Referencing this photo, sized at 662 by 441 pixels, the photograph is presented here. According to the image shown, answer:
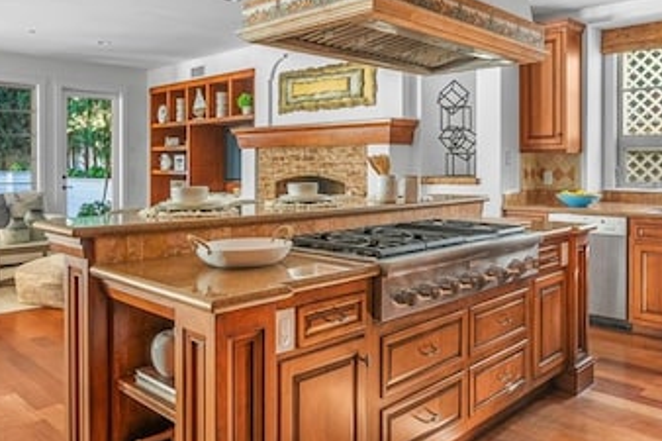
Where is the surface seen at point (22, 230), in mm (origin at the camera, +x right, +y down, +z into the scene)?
(-2859, 80, 5446)

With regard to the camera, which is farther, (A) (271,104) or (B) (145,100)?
(B) (145,100)

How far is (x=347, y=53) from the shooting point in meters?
2.67

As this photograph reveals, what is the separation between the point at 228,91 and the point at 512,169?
158 inches

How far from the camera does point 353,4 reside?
1980mm

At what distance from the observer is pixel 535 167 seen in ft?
16.6

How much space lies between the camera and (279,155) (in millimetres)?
6304

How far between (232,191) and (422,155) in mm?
3183

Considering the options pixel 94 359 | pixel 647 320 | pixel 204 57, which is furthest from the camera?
pixel 204 57

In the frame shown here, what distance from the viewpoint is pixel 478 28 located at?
2.38m

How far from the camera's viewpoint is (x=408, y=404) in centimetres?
215

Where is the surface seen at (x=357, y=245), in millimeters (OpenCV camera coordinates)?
(95, 88, 2193)

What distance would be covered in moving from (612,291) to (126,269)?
3.66 metres

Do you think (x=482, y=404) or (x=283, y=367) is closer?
(x=283, y=367)

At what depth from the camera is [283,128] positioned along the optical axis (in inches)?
238

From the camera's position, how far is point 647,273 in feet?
13.6

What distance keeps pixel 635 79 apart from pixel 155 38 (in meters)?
4.95

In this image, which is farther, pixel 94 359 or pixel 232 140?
pixel 232 140

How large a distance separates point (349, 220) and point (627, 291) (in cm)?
253

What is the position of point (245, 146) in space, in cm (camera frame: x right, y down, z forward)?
(-96, -84, 656)

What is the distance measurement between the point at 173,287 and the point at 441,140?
416 centimetres

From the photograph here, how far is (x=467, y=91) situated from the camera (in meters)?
5.19

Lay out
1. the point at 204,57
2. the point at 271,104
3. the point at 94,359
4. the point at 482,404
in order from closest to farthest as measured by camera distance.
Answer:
the point at 94,359 → the point at 482,404 → the point at 271,104 → the point at 204,57
